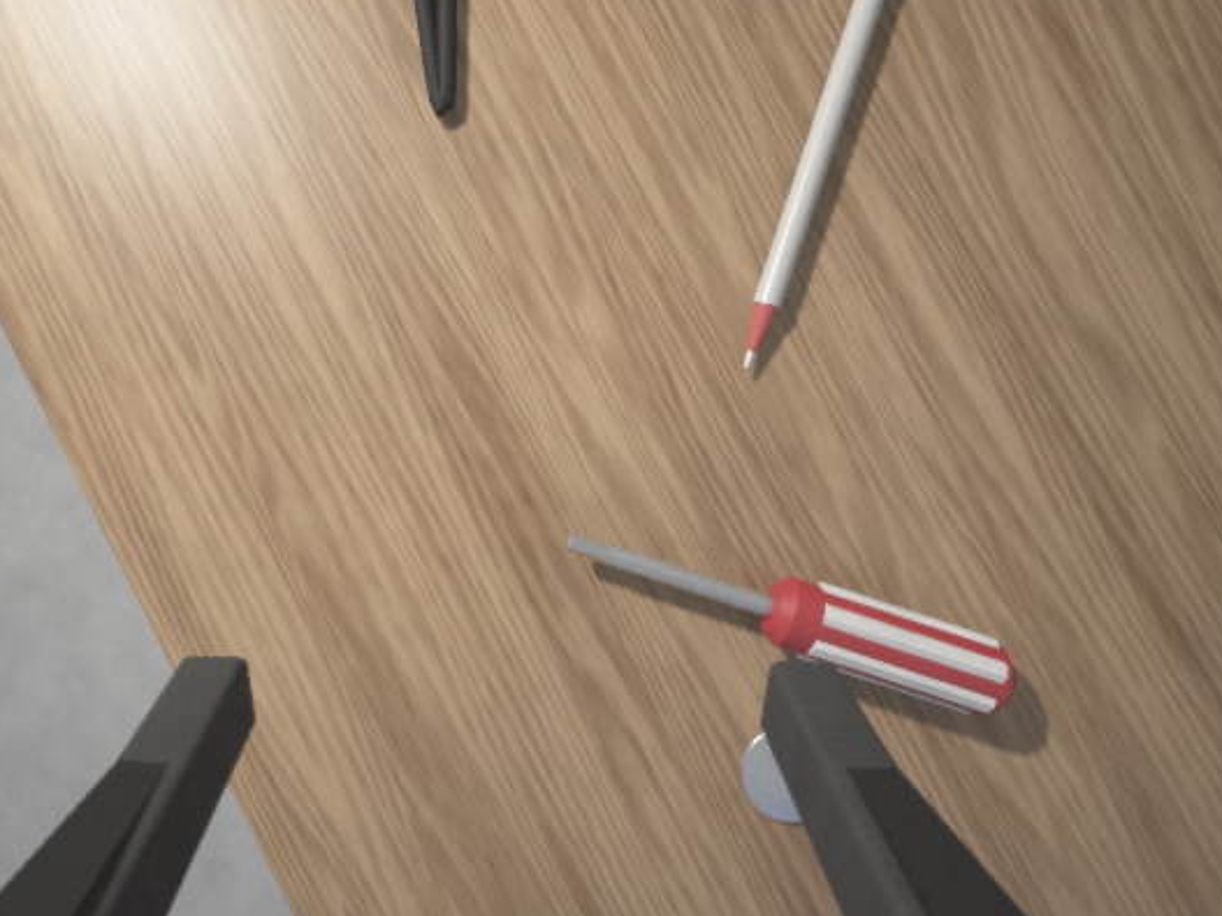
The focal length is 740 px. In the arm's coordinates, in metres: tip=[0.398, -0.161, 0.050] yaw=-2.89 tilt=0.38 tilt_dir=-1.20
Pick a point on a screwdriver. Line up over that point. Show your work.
Screwdriver: at (847, 631)
Going straight down, the gripper lands at: (527, 573)
Gap right in the picture ≈ 0.078 m
Gap up in the picture ≈ -0.010 m
Picture right, in the arm's axes = (cos(yaw), sin(yaw)) = (cos(-2.89), sin(-2.89)) = (-0.969, -0.249)
Picture up, in the arm's axes = (-sin(yaw), cos(yaw)) = (0.249, -0.969)
Move = gap right × picture right + gap up × picture up = 0.078 × (-0.969, -0.249) + (-0.010) × (0.249, -0.969) = (-0.078, -0.010) m
New position = tip + move = (0.398, -0.161) + (-0.078, -0.010) = (0.320, -0.171) m
Distance to move = √((-0.078)² + (-0.010)²) = 0.079 m
Lined up already (within 0.02 m)? 0.079 ≥ 0.02, so no
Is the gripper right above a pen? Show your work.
Pen: at (822, 140)
Going straight down, the gripper lands at: (527, 573)
Gap right in the picture ≈ 0.076 m
Gap up in the picture ≈ 0.116 m
Picture right, in the arm's axes = (cos(yaw), sin(yaw)) = (cos(-2.89), sin(-2.89)) = (-0.969, -0.249)
Picture up, in the arm's axes = (-sin(yaw), cos(yaw)) = (0.249, -0.969)
Move = gap right × picture right + gap up × picture up = 0.076 × (-0.969, -0.249) + 0.116 × (0.249, -0.969) = (-0.045, -0.131) m
New position = tip + move = (0.398, -0.161) + (-0.045, -0.131) = (0.353, -0.292) m
Distance to move = √((-0.045)² + (-0.131)²) = 0.139 m
Lined up (within 0.02 m)? 0.139 ≥ 0.02, so no
